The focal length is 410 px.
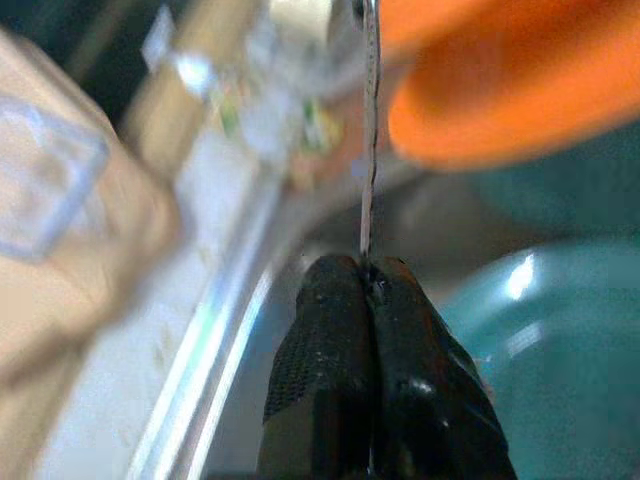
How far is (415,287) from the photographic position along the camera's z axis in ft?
0.26

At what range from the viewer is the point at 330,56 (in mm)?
454

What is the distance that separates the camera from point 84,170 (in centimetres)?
36.0

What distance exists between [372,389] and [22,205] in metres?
0.38

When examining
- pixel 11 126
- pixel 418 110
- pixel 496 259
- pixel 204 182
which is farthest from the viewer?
pixel 204 182

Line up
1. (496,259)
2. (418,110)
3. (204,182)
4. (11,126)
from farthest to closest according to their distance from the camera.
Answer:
1. (204,182)
2. (11,126)
3. (496,259)
4. (418,110)

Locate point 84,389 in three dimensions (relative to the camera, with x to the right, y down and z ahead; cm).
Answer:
(-22.7, 14.2, 38.1)

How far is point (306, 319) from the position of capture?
0.229 ft

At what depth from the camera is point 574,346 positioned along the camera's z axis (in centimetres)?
24.3

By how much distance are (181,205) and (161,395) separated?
20.0 cm

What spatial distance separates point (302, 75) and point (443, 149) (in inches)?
13.75

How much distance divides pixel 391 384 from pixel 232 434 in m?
0.34

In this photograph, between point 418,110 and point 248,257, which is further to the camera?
point 248,257

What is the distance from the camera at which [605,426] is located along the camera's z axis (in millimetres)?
214

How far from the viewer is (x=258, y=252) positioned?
0.43 meters

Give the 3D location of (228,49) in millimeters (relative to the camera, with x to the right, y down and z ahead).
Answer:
(-117, -236, 497)

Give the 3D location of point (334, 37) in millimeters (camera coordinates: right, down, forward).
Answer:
(13, -230, 458)

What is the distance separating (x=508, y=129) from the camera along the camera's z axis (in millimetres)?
177

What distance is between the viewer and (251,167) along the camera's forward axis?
1.592 feet

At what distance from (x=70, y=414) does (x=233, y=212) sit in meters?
0.26

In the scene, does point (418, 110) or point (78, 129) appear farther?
point (78, 129)

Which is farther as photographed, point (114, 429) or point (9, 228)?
point (114, 429)

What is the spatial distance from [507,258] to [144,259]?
336 mm
